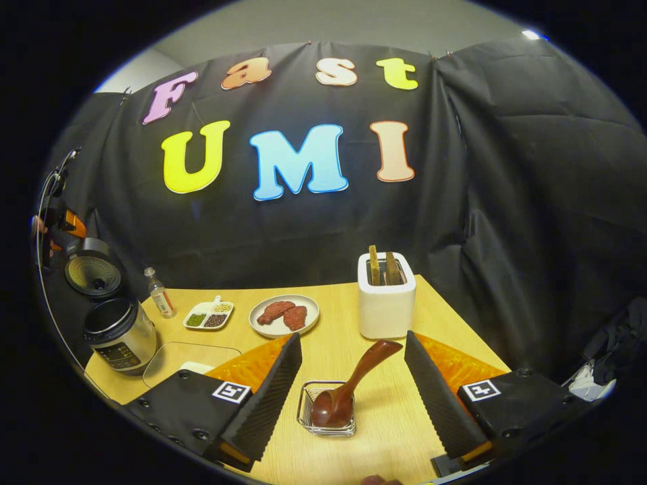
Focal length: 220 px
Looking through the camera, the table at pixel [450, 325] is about 451 millimeters away.
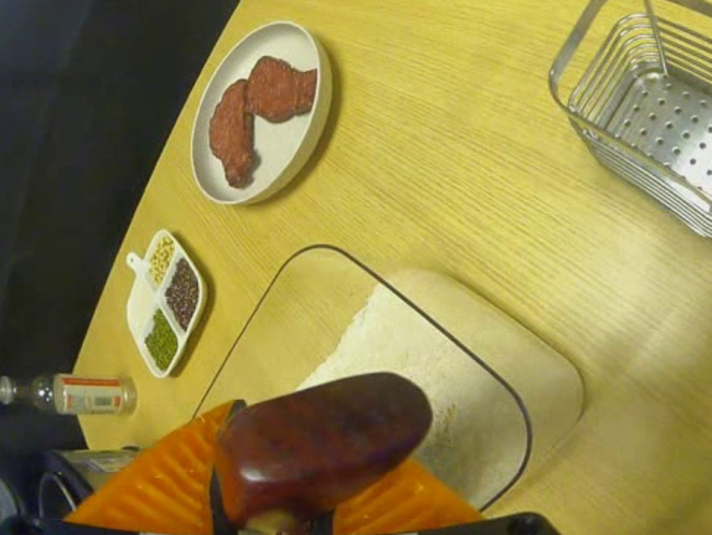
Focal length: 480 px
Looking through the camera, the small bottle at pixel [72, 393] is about 499 millimeters away.
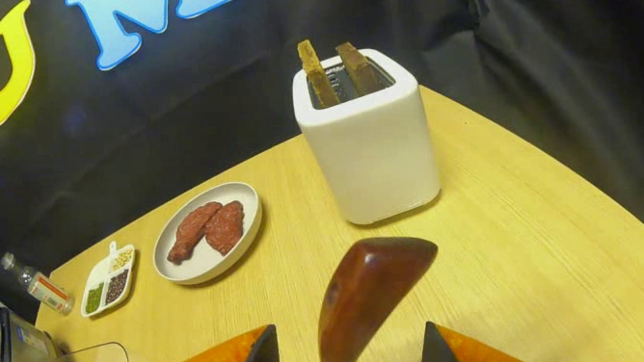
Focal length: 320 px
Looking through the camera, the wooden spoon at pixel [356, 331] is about 93 millimeters away.
